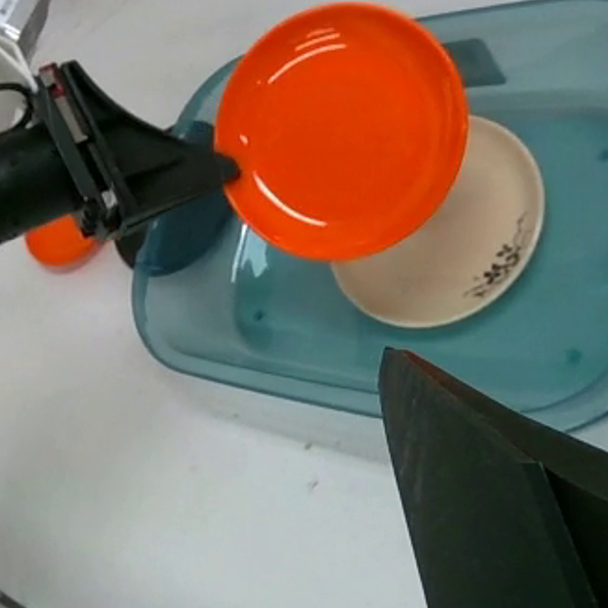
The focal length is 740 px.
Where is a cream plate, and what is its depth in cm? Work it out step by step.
Position in the image: (463, 259)
Edges: (380, 319), (530, 158)
Size in pixels = √((530 - 380)² + (319 - 158)²) = 220 px
Physical size ≈ 13.8 cm
Depth = focal length · physical size / size in pixels = 740 · 13.8 / 220 = 46.4 cm
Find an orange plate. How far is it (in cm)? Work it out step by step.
Position in the image: (339, 121)
Edges: (342, 4), (342, 259)
Size in pixels = 259 - 4 = 255 px
Physical size ≈ 14.7 cm
Depth = focal length · physical size / size in pixels = 740 · 14.7 / 255 = 42.7 cm
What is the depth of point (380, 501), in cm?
47.6
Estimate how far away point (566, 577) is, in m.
0.07
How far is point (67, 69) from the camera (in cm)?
41.3
